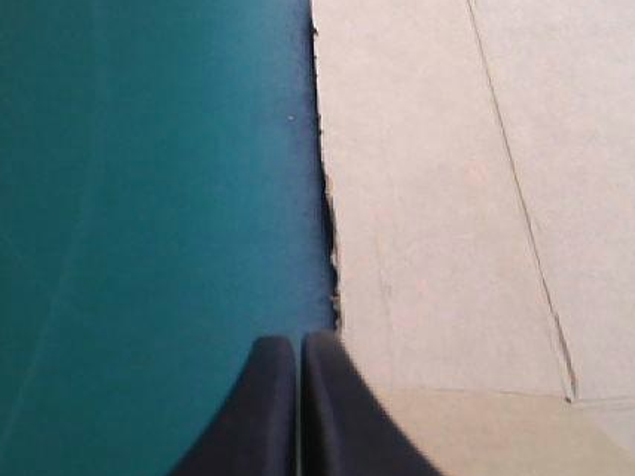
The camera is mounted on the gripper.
closer: the surface at (x=79, y=137) or the surface at (x=616, y=452) ... The surface at (x=616, y=452)
the surface at (x=57, y=139) depth from viewpoint ... 15.3 inches
depth at the surface at (x=0, y=417) ... 12.2 inches
